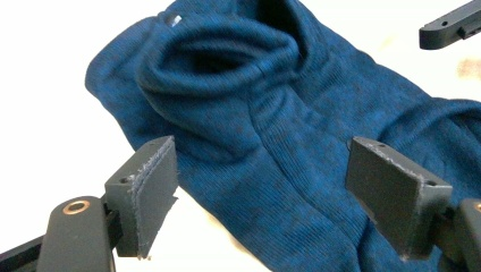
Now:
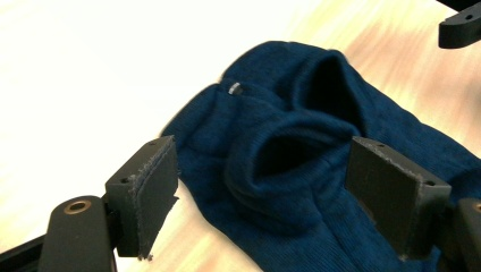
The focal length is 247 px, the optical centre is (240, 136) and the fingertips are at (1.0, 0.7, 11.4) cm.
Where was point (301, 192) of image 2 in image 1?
[236, 111]
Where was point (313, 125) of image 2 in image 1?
[245, 35]
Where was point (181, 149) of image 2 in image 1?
[109, 78]
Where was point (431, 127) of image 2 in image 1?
[386, 66]
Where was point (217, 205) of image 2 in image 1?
[147, 135]
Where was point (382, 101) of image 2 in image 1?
[335, 39]
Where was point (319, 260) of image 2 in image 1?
[259, 187]
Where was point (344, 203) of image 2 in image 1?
[284, 125]
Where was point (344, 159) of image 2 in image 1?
[276, 65]
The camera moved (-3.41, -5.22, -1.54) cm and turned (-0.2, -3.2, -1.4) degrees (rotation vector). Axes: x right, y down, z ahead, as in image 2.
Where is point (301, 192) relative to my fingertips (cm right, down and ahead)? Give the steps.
Same point in image 1: (236, 111)
Lens distortion: small
Without the rotation = (236, 111) rotated by (0.2, 3.2, 1.4) degrees = (250, 110)
Parallax in y = 110 - 192 = -82 px
Pixels from centre = 110 - 136 = -26 px
Depth = (focal length * move down - pixels from centre * move ahead) / parallax = (247 * (-5.22) - (-26) * (-1.54)) / (-82) = (-1289.34 - 40.04) / (-82) = -1329.38 / (-82) = 16.2 cm
Right of the camera = (x - centre x) * depth / focal length = (301 - 240) * 16.2 / 247 = 4.0 cm
Down from the camera = (y - centre y) * depth / focal length = (192 - 136) * 16.2 / 247 = 3.7 cm
Offset = (right, down, depth) - fingertips = (4.0, 3.7, 16.2) - (1.0, 0.7, 11.4) = (3.0, 3.0, 4.8) cm
Between the fingers? no
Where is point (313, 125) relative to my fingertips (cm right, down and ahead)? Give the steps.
Same point in image 1: (245, 35)
Lens distortion: small
Without the rotation = (245, 35) rotated by (0.2, 3.2, 1.4) degrees = (261, 34)
Parallax in y = 34 - 125 = -91 px
Pixels from centre = 34 - 136 = -102 px
Depth = (focal length * move down - pixels from centre * move ahead) / parallax = (247 * (-5.22) - (-102) * (-1.54)) / (-91) = (-1289.34 - 157.08) / (-91) = -1446.42 / (-91) = 15.9 cm
Right of the camera = (x - centre x) * depth / focal length = (313 - 240) * 15.9 / 247 = 4.7 cm
Down from the camera = (y - centre y) * depth / focal length = (125 - 136) * 15.9 / 247 = -0.7 cm
Offset = (right, down, depth) - fingertips = (4.7, -0.7, 15.9) - (1.0, 0.7, 11.4) = (3.7, -1.4, 4.5) cm
Between the fingers? no
